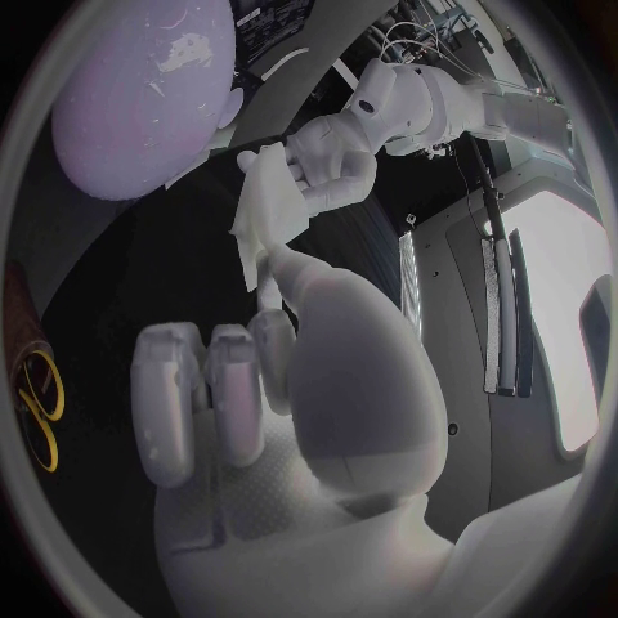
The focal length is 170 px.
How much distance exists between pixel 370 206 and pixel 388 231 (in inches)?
18.43

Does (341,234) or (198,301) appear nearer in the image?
(198,301)

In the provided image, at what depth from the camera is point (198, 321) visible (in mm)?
517

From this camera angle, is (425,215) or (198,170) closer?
(198,170)

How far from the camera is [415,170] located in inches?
73.74

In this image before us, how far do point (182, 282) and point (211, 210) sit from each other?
0.932ft

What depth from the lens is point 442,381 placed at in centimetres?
115.4

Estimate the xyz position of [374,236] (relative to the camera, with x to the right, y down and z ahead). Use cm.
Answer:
(73.6, -61.2, 168.8)

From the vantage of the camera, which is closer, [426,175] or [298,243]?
[298,243]

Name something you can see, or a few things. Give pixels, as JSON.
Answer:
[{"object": "mask", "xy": [263, 207]}, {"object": "balloon", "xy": [138, 94]}]

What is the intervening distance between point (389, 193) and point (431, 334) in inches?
69.67

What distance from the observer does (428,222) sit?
2193 mm

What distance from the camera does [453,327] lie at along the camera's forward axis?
130.3 cm

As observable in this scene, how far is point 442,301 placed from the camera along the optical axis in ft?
4.982

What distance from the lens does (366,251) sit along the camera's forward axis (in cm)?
144.9

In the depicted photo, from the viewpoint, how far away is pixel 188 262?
0.527 meters

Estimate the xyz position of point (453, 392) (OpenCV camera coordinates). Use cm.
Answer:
(122.2, 54.9, 104.2)

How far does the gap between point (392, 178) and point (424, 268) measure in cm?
114.3
